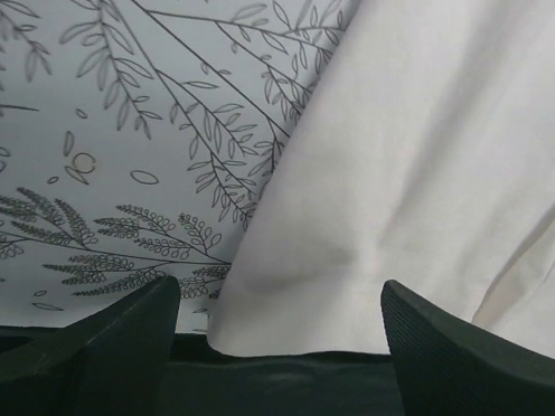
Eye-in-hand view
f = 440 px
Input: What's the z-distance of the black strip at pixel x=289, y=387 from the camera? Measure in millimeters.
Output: about 204 millimeters
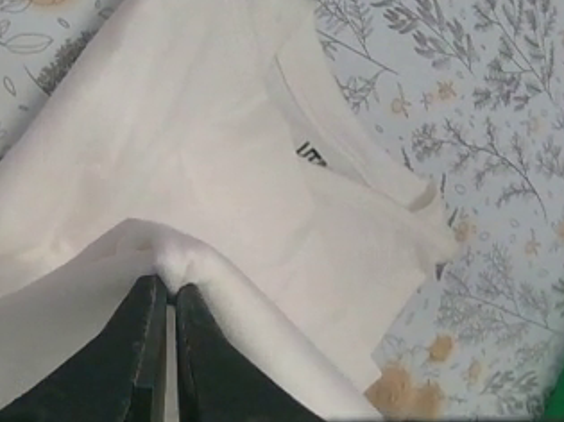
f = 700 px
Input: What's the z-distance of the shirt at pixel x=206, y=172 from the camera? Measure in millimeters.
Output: about 357 millimeters
